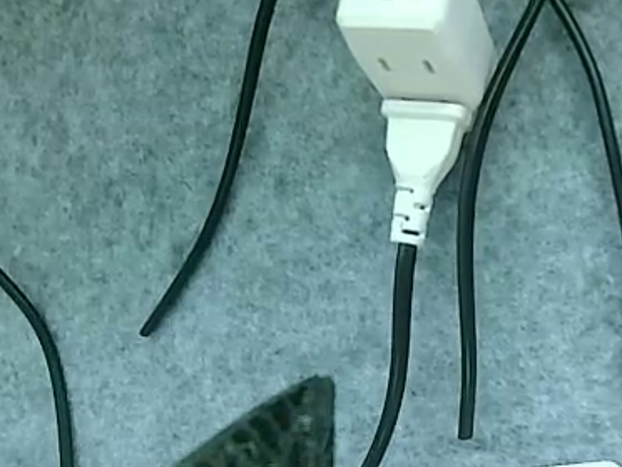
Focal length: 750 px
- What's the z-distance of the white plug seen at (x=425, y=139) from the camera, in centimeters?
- 19.9cm
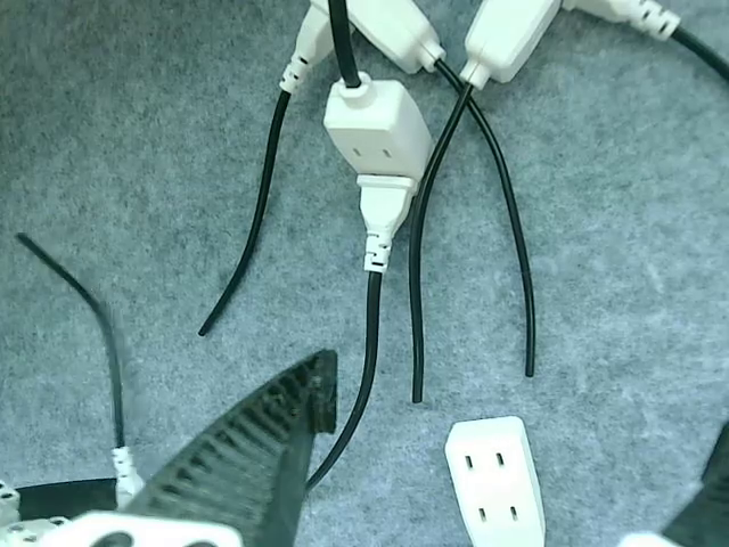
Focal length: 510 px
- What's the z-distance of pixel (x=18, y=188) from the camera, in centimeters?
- 30.8cm
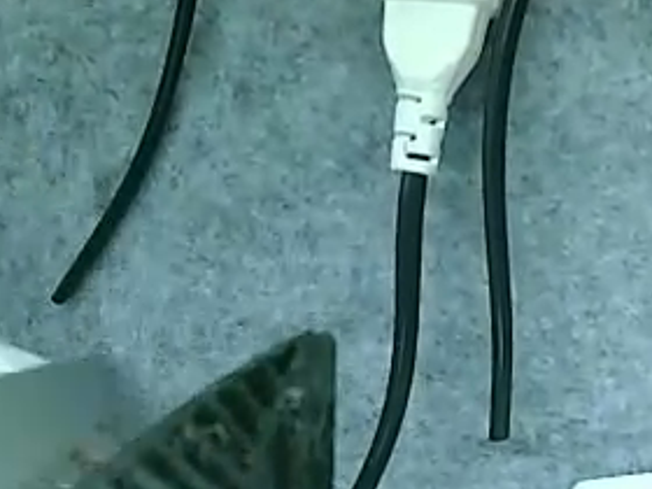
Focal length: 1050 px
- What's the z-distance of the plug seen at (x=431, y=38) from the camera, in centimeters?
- 19.7cm
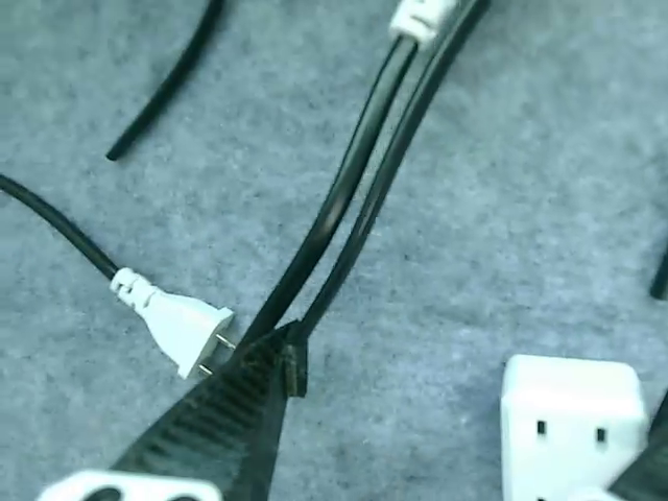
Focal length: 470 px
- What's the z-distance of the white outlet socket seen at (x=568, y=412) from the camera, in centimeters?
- 10.8cm
